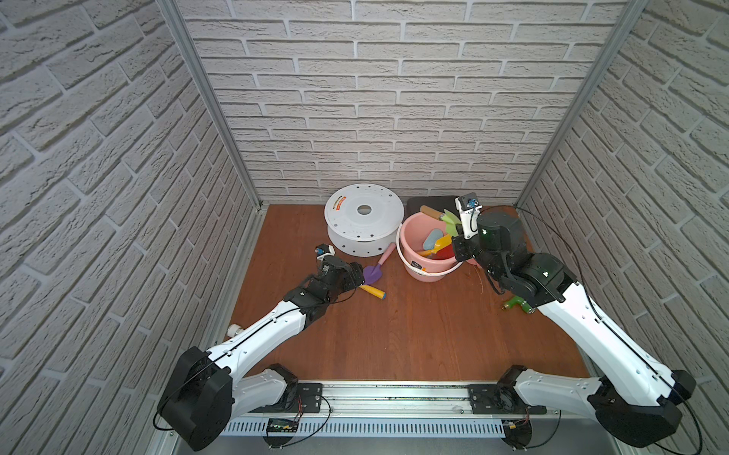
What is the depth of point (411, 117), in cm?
95.5
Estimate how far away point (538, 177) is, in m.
1.108
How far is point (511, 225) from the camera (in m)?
0.452
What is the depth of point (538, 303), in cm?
45.0
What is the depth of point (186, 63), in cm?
79.2
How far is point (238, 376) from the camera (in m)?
0.439
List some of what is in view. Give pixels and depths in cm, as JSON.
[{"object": "white cable spool", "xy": [362, 220], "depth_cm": 104.6}]
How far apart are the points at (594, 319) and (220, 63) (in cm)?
109.9
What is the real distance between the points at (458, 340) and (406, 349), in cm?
16.8
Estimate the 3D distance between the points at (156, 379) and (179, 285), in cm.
23.7
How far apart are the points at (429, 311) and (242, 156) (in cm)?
91.0
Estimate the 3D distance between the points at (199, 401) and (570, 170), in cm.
117.8
